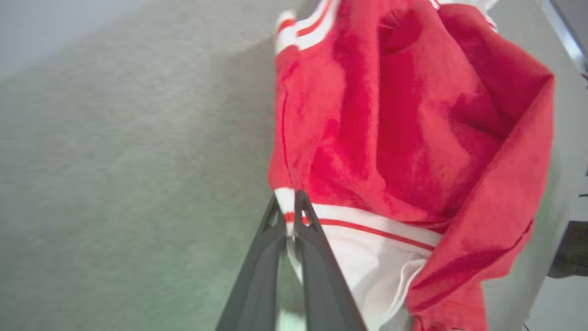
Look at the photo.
How far is the point at (226,143) from where the picture was taken? Use centimeters. Say it as you would aloud.

seventeen centimetres

In this picture, how far from the camera is the point at (219,166)? Use centimeters. Say it as you would aloud.

seventeen centimetres

Camera-to-point at (205,320) range? Use centimeters. Say it as you would aloud.

fourteen centimetres

